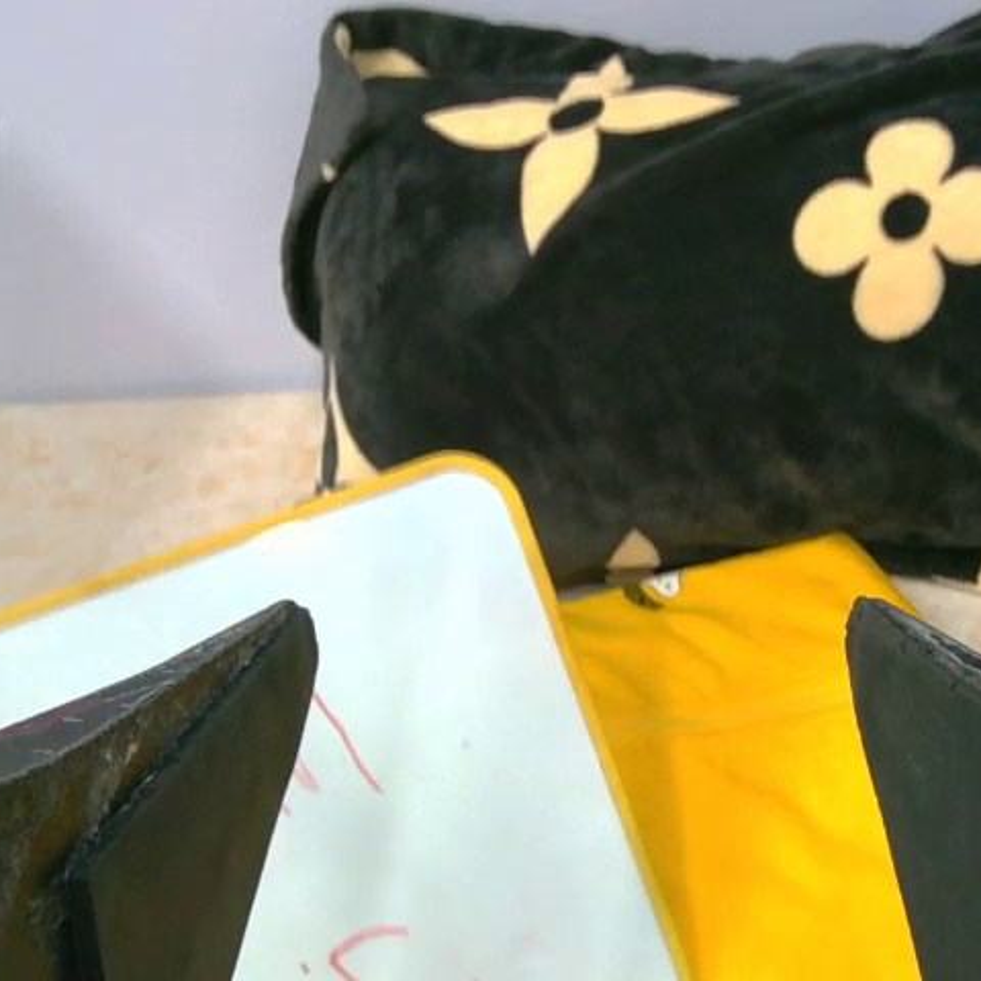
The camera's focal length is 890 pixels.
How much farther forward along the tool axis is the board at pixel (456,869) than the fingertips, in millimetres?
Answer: 28 mm
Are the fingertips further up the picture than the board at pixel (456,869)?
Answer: yes
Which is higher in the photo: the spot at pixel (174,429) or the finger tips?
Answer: the spot at pixel (174,429)
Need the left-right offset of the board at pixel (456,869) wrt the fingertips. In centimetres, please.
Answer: 5.3 cm to the left
